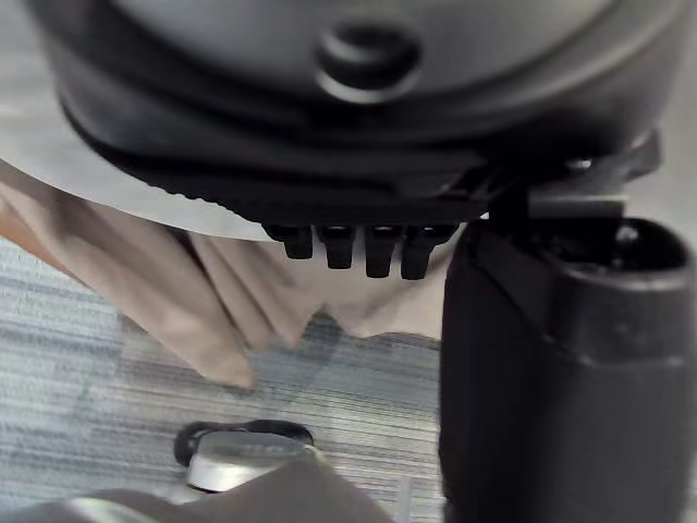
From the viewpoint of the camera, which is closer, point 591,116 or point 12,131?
point 591,116

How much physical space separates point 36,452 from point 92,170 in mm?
650

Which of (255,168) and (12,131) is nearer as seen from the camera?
(255,168)

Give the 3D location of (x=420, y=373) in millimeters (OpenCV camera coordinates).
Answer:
(124, 199, 684)

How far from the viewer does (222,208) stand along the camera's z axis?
0.110m

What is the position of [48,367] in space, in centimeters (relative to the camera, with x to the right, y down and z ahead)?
(-50.0, 14.2, 51.2)

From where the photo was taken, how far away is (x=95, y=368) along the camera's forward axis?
52.9cm

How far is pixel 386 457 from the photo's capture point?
63.1 cm

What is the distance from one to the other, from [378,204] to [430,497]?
743mm

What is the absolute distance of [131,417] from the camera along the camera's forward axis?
1.737ft

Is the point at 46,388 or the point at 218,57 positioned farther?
the point at 46,388

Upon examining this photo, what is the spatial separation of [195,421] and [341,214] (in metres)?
0.613

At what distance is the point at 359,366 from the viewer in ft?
2.129

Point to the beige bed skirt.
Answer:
(219, 305)

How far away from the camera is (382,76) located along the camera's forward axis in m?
0.038

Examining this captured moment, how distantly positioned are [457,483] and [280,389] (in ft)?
1.919

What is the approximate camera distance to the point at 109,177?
9.7 cm

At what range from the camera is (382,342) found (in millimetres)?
671
